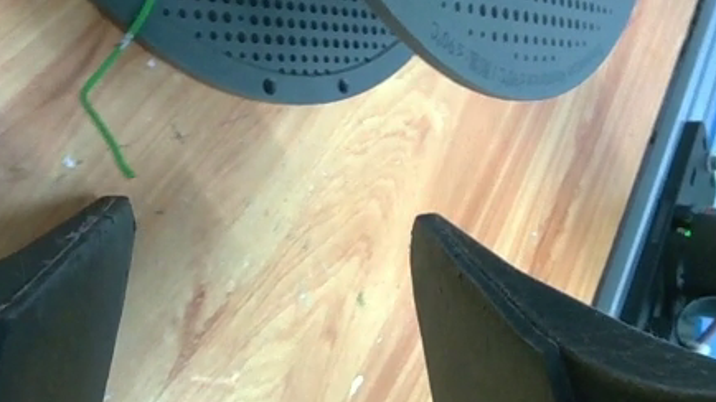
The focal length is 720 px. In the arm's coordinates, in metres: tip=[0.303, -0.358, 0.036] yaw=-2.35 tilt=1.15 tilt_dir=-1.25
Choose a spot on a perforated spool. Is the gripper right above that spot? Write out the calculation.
Perforated spool: pixel (261, 25)
Spot straight below the gripper: (188, 215)
Offset right in the picture ≈ 0.017 m
Offset up in the picture ≈ 0.047 m
Picture right, in the arm's axes = (cos(yaw), sin(yaw)) = (cos(-2.35), sin(-2.35)) = (-0.703, -0.711)
Picture up, in the arm's axes = (-sin(yaw), cos(yaw)) = (0.711, -0.703)
Move = offset right × picture right + offset up × picture up = 0.017 × (-0.703, -0.711) + 0.047 × (0.711, -0.703) = (0.021, -0.045) m
Target = tip + move = (0.303, -0.358) + (0.021, -0.045) = (0.324, -0.403) m
Length of the move = √(0.021² + (-0.045)²) = 0.050 m
Lined up (within 0.02 m)? 0.050 ≥ 0.02, so no
